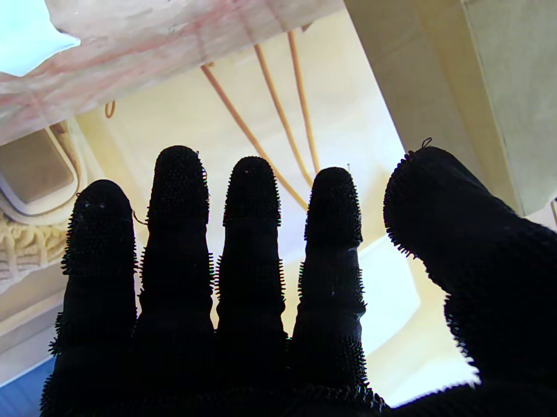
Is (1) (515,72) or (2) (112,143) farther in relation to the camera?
(2) (112,143)

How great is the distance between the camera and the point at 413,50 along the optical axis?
0.275 meters

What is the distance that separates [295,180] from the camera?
24.18 inches

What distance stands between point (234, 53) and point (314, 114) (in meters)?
0.181

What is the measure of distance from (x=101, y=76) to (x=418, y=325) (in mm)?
710

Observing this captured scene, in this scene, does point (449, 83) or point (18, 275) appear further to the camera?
point (18, 275)

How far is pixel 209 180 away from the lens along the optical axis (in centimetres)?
55.4

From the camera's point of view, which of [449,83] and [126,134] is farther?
[126,134]

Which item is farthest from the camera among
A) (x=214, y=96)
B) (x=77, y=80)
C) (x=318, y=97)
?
(x=318, y=97)

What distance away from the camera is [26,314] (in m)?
0.403

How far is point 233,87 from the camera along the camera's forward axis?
547 mm

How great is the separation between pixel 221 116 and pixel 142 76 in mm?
173

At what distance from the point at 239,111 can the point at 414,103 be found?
329 millimetres

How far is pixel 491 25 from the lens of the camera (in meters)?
0.236

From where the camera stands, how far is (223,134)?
55.3 centimetres

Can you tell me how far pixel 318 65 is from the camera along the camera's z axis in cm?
59.8

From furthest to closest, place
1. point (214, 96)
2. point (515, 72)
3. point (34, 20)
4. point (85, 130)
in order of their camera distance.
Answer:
1. point (214, 96)
2. point (85, 130)
3. point (515, 72)
4. point (34, 20)

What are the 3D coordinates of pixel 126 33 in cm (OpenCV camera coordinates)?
(-13.5, -15.5, 26.9)

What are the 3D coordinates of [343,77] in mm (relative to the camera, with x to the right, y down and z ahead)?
(120, -248, 621)

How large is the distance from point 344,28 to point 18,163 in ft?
1.963

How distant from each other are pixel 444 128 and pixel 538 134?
6.3 centimetres

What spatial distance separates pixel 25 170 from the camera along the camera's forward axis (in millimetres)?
441

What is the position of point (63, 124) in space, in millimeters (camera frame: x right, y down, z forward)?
(-332, -130, 458)
